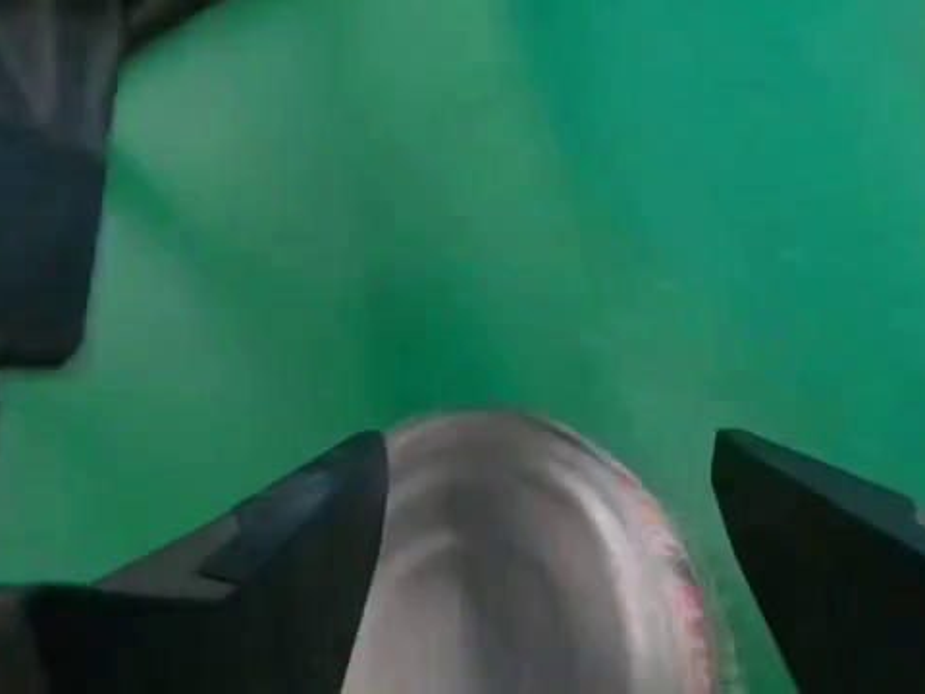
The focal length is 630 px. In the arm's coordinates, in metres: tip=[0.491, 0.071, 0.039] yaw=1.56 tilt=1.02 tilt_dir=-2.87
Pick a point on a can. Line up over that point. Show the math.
Can: pixel (536, 596)
Where the gripper would land: (609, 513)
Gap right in the image ≈ -0.017 m
Gap up in the image ≈ -0.016 m
Image right, in the arm's axes = (cos(yaw), sin(yaw)) = (cos(1.56), sin(1.56)) = (0.011, 1.000)
Image up, in the arm's axes = (-sin(yaw), cos(yaw)) = (-1.000, 0.011)
Move = gap right * image right + gap up * image up = -0.017 * (0.011, 1.000) + (-0.016) * (-1.000, 0.011) = (0.016, -0.017) m
New position = tip + move = (0.491, 0.071) + (0.016, -0.017) = (0.507, 0.054) m
Distance to move = sqrt(0.016^2 + (-0.017)^2) = 0.023 m
Lined up before the move (within 0.02 m)? 0.023 >= 0.02, so no
